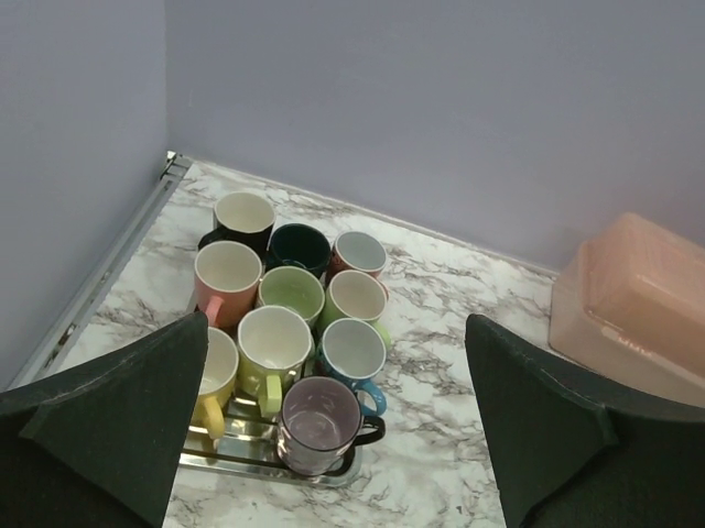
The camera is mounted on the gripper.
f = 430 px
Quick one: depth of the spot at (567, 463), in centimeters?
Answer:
8 centimeters.
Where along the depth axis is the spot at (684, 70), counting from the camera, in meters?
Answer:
0.63 meters.
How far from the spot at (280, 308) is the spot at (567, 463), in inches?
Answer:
18 inches.
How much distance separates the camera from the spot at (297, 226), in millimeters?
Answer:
647 millimeters.
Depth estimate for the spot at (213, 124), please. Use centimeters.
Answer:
77 centimeters.
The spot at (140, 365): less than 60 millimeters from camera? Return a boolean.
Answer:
False
